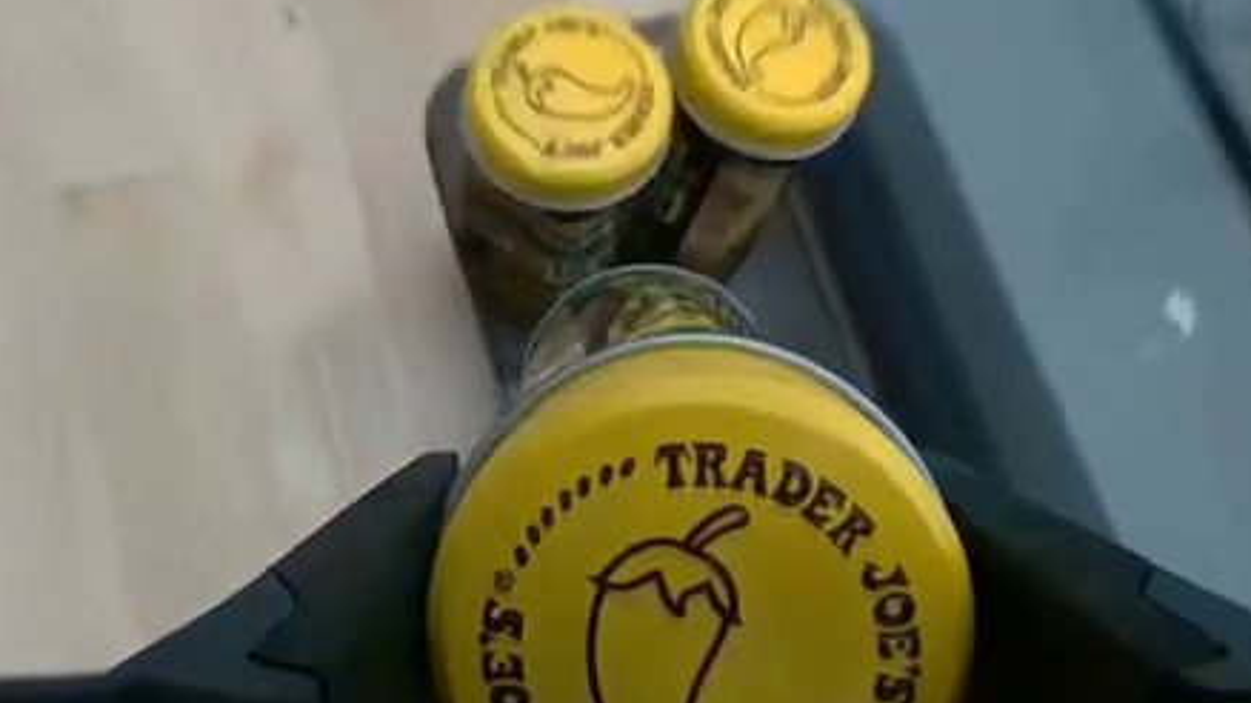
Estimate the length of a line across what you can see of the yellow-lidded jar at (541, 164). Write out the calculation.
Real span ≈ 4.3 cm
Edge pixels: (469, 164), (658, 164)
Apparent span = 658 - 469 = 189 px
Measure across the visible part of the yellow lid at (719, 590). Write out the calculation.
Real span ≈ 4.7 cm
Edge pixels: (432, 590), (969, 590)
Apparent span = 969 - 432 = 537 px
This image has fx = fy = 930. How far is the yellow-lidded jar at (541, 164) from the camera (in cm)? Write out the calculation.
Depth = focal length · real span / apparent span = 930 · 4.3 / 189 = 21.2 cm
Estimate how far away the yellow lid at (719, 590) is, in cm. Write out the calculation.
Depth = focal length · real span / apparent span = 930 · 4.7 / 537 = 8.1 cm
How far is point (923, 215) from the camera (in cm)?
33.5
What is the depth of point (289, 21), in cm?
33.3
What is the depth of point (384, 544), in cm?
8.1
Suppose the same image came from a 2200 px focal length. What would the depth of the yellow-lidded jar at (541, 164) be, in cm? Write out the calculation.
Depth = focal length · real span / apparent span = 2200 · 4.3 / 189 = 50.1 cm
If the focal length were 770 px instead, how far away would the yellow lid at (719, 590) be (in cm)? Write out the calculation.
Depth = focal length · real span / apparent span = 770 · 4.7 / 537 = 6.7 cm
